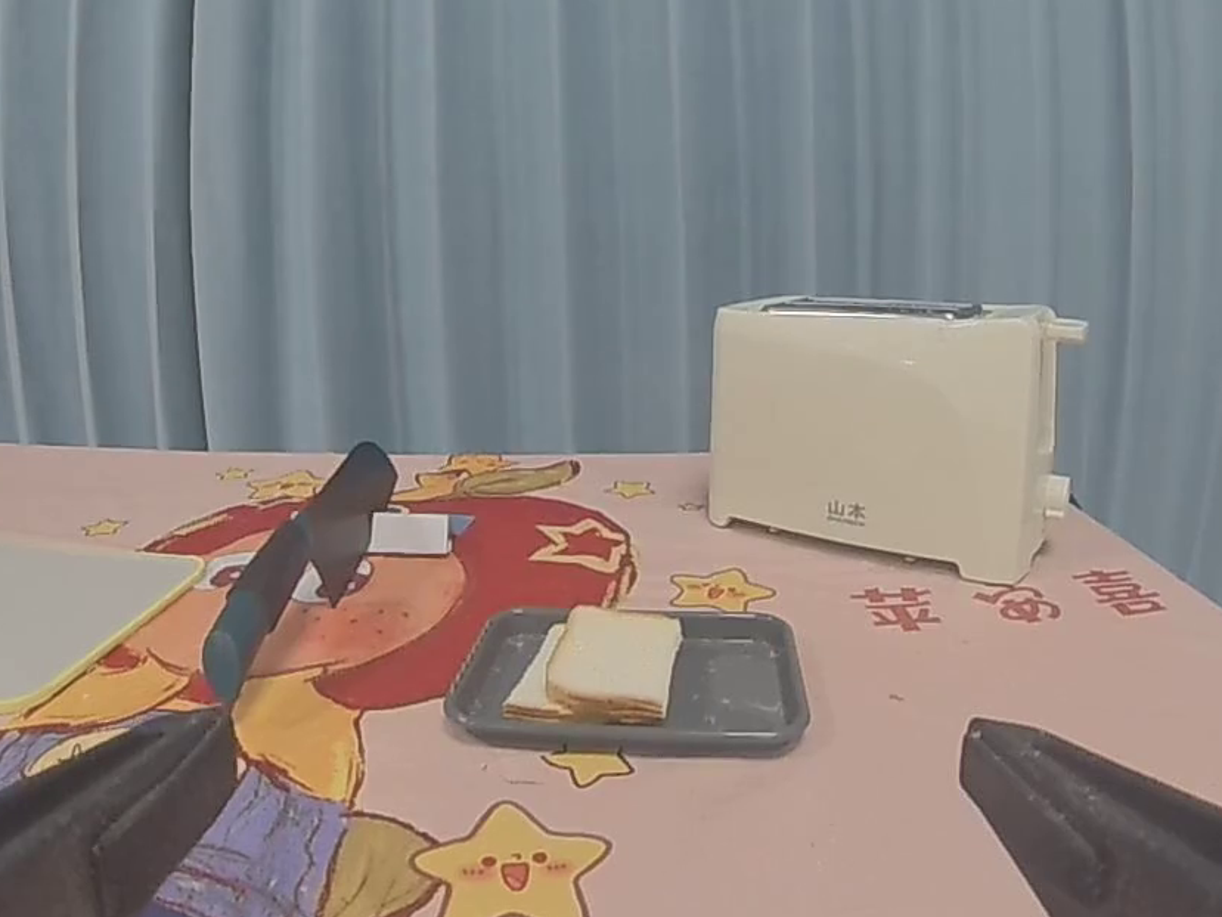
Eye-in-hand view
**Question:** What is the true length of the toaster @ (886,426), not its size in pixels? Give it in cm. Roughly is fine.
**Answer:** 23 centimetres

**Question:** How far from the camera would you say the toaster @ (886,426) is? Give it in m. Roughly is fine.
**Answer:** 0.46 metres

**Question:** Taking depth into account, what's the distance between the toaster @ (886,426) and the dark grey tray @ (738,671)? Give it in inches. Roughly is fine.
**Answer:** 7 inches

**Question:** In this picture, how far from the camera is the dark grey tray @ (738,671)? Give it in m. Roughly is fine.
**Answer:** 0.36 metres

